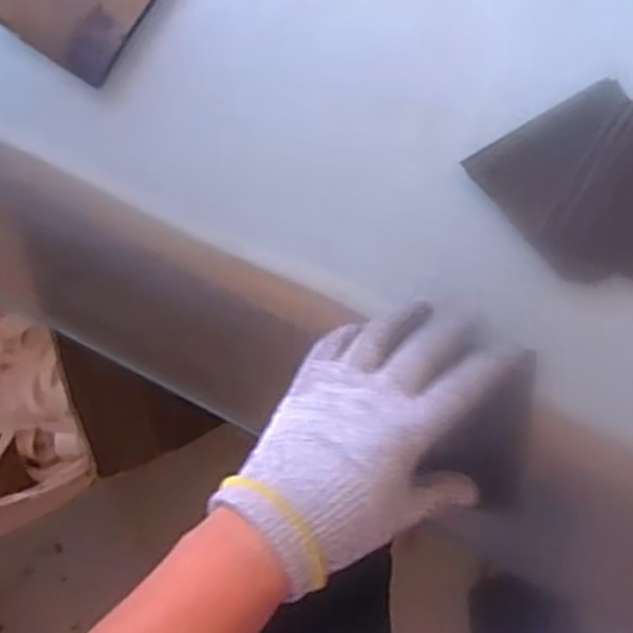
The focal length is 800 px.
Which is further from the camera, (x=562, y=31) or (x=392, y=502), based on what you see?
(x=562, y=31)

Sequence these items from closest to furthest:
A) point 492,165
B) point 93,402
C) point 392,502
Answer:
point 392,502 → point 492,165 → point 93,402

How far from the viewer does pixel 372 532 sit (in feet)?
1.329

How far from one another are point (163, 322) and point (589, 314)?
26.5cm

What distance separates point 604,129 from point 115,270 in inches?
12.44

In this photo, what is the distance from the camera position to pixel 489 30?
0.490m

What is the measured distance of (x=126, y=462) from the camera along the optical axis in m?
0.877

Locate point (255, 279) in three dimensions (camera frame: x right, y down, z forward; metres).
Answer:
(-0.037, -0.024, 0.509)

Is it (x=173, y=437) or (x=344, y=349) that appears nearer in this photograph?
(x=344, y=349)

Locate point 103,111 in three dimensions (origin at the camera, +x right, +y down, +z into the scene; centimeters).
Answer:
(-13.5, -13.1, 52.1)

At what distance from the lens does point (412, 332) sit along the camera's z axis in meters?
0.450

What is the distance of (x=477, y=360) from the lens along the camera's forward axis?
0.431 metres

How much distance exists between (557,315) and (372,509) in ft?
0.573

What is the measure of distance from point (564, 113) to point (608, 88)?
0.098ft

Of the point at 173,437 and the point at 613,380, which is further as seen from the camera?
the point at 173,437

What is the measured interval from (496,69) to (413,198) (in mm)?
96

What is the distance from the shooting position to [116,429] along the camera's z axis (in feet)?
2.850

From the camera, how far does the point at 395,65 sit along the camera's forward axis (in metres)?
0.497

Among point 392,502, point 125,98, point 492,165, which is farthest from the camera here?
point 125,98

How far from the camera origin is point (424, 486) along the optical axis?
433mm

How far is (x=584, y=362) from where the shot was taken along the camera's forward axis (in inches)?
19.33

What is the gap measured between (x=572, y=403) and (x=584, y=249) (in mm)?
101

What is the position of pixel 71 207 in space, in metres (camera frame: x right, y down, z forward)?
(-0.156, -0.071, 0.530)
